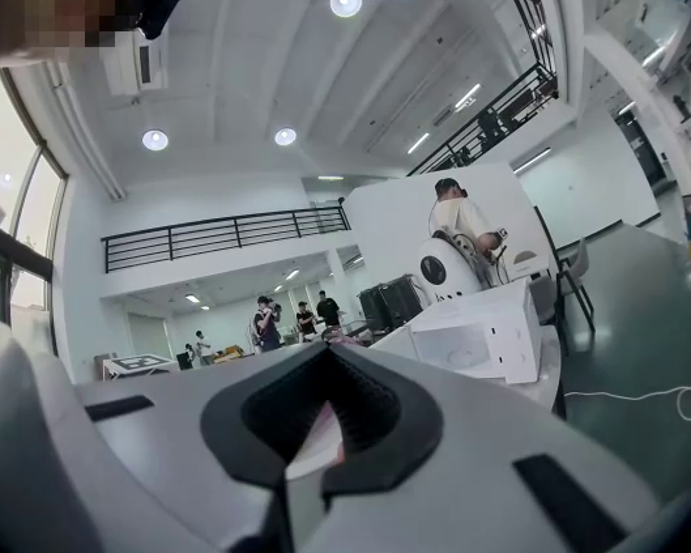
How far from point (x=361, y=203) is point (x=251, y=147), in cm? About 346.9 cm apart.
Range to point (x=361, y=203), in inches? 187.2 in or so.
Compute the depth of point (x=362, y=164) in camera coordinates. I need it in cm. 587.6 cm from the camera.
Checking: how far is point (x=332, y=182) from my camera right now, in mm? Approximately 5659 mm.
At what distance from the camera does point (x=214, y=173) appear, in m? 3.875 m.
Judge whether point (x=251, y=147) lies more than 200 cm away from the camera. Yes
